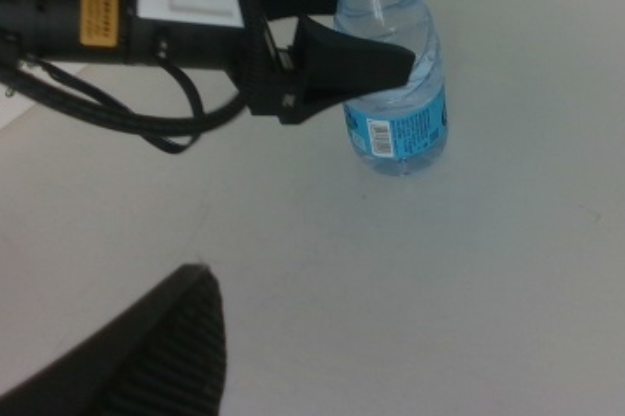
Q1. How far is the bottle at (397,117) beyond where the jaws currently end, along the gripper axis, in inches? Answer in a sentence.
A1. Projected onto the approach axis, the distance from the fingertips to the bottle at (397,117) comes to 13.3in.

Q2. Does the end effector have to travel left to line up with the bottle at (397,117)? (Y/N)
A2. Y

